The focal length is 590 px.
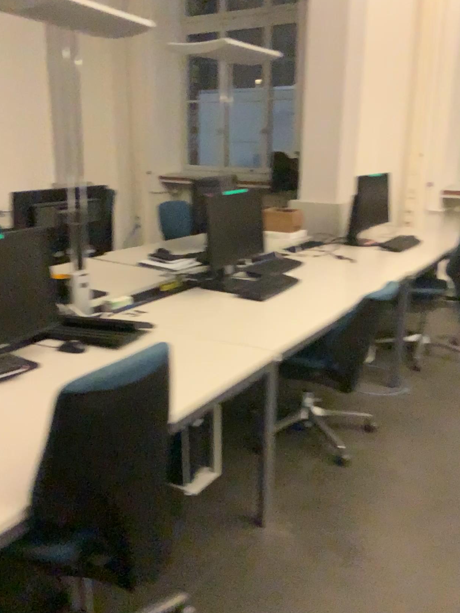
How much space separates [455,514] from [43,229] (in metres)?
2.00

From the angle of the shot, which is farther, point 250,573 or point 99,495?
point 250,573

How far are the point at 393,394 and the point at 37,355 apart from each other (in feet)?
7.22

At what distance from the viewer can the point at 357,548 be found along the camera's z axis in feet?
7.20

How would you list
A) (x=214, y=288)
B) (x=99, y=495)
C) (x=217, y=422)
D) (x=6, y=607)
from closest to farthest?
(x=99, y=495) < (x=6, y=607) < (x=217, y=422) < (x=214, y=288)

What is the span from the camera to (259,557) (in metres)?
2.15

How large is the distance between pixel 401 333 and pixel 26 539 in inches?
129

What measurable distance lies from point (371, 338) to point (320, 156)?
1.55 m

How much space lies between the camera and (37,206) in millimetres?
2597

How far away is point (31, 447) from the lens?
1468 millimetres

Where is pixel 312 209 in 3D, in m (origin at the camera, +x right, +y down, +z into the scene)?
(0.65, -0.77, 4.70)

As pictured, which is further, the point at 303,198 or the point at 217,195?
the point at 303,198

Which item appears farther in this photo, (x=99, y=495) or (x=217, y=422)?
(x=217, y=422)

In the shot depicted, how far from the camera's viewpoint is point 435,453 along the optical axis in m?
2.86

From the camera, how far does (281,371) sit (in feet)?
10.9

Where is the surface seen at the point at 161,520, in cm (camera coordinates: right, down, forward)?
(-27, 84, 232)

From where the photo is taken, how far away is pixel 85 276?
318cm

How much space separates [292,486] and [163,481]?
580mm

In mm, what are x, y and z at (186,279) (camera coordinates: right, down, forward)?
(-230, -142, 3112)

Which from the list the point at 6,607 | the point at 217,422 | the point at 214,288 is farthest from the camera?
the point at 214,288

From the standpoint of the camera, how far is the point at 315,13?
4.52 meters

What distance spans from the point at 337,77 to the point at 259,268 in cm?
205

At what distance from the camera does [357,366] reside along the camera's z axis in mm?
3732
